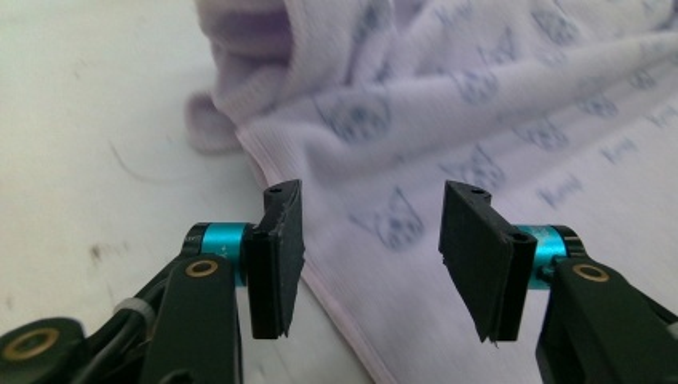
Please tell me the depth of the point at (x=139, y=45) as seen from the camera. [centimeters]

20.3cm

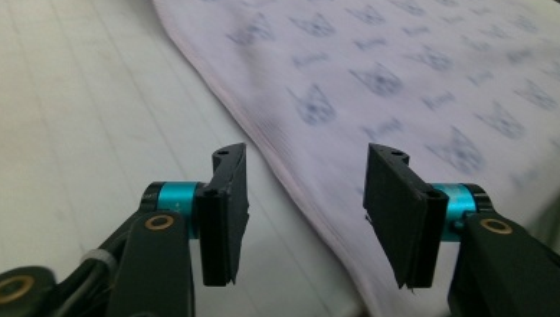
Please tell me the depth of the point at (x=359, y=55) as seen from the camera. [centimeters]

20.6cm

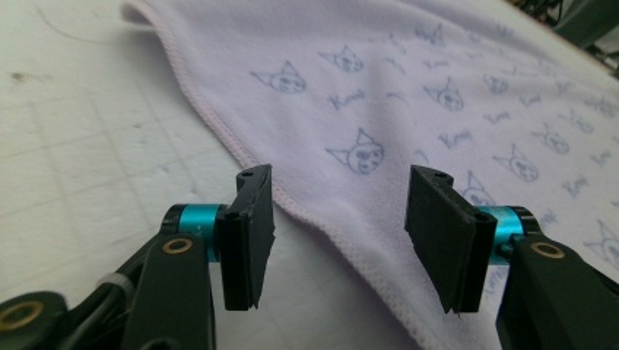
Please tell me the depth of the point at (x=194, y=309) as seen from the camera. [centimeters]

5.2cm

